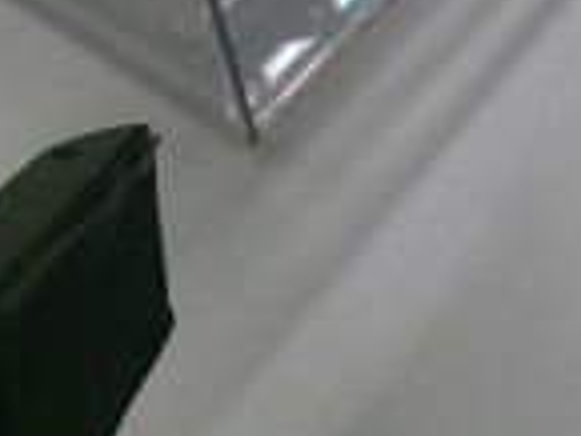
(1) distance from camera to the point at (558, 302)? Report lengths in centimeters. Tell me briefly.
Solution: About 16.2 centimeters.
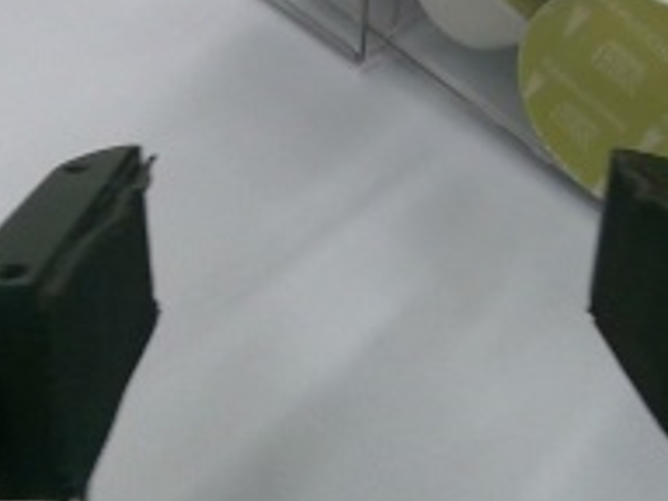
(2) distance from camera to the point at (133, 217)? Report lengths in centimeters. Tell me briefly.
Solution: About 9.6 centimeters.
